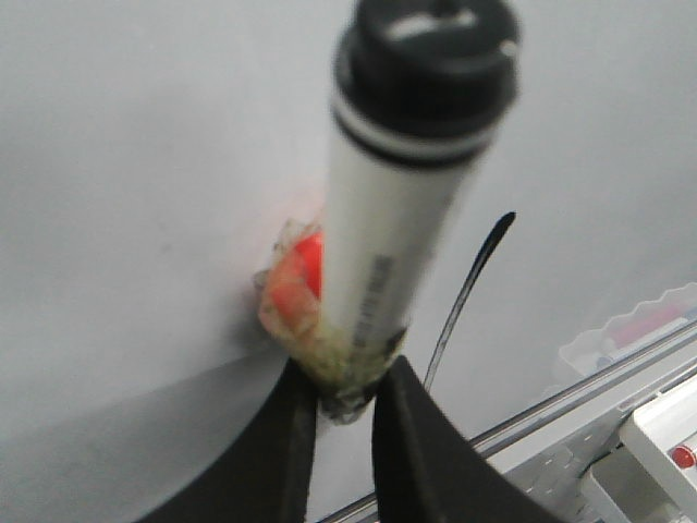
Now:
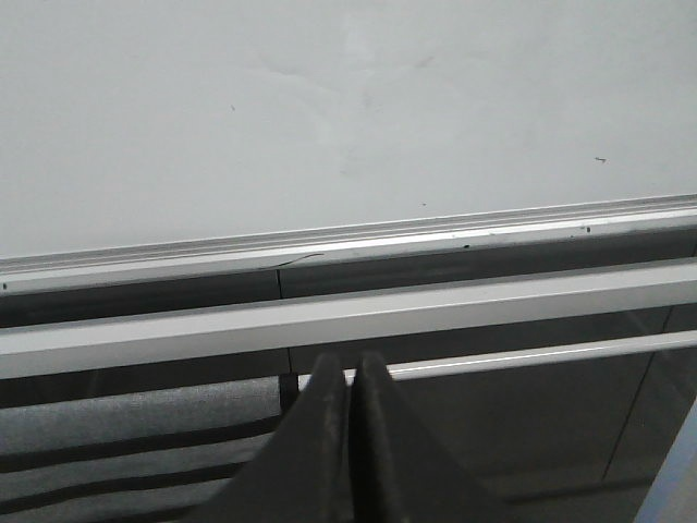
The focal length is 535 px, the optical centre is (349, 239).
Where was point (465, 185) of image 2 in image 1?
out of view
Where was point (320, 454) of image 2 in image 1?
on the gripper
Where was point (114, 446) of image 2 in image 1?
out of view
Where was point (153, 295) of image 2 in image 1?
out of view
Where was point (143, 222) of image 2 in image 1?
out of view
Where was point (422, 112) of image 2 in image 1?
out of view
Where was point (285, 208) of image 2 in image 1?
out of view
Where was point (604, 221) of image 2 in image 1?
out of view
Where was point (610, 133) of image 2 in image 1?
out of view
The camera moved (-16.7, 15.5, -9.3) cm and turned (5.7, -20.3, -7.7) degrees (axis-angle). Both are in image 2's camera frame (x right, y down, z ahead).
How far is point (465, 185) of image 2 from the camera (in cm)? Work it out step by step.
In image 1: out of view, so can't triangulate
Depth by eye ≈ 24.0 cm
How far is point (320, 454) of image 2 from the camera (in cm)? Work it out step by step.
In image 1: it moves with the camera, so can't triangulate
Depth by eye ≈ 7.5 cm
